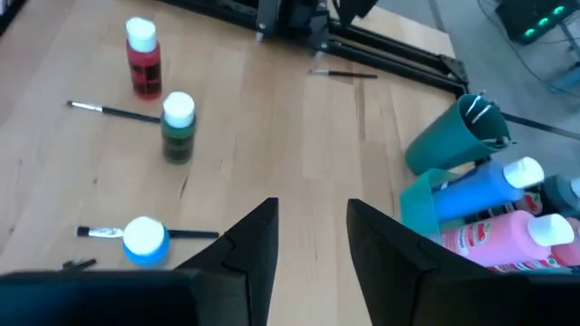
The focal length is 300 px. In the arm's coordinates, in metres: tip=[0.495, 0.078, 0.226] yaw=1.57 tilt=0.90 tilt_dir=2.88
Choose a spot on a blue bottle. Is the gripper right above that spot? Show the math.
Blue bottle: at (492, 185)
Where the gripper would land: (228, 282)
Offset right in the image ≈ 0.255 m
Offset up in the image ≈ 0.093 m
Image right, in the arm's axes = (cos(yaw), sin(yaw)) = (cos(1.57), sin(1.57)) = (0.001, 1.000)
Image up, in the arm's axes = (-sin(yaw), cos(yaw)) = (-1.000, 0.001)
Move = offset right * image right + offset up * image up = 0.255 * (0.001, 1.000) + 0.093 * (-1.000, 0.001) = (-0.093, 0.255) m
Target = tip + move = (0.495, 0.078) + (-0.093, 0.255) = (0.402, 0.333) m
Distance to move = sqrt((-0.093)^2 + 0.255^2) = 0.271 m
Lined up (within 0.02 m)? 0.271 >= 0.02, so no
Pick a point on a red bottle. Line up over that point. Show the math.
Red bottle: at (143, 50)
Where the gripper would land: (228, 282)
Offset right in the image ≈ -0.120 m
Offset up in the image ≈ 0.207 m
Image right, in the arm's axes = (cos(yaw), sin(yaw)) = (cos(1.57), sin(1.57)) = (0.001, 1.000)
Image up, in the arm's axes = (-sin(yaw), cos(yaw)) = (-1.000, 0.001)
Move = offset right * image right + offset up * image up = -0.120 * (0.001, 1.000) + 0.207 * (-1.000, 0.001) = (-0.207, -0.120) m
Target = tip + move = (0.495, 0.078) + (-0.207, -0.120) = (0.288, -0.042) m
Distance to move = sqrt((-0.207)^2 + (-0.120)^2) = 0.239 m
Already lined up (within 0.02 m)? 0.239 >= 0.02, so no
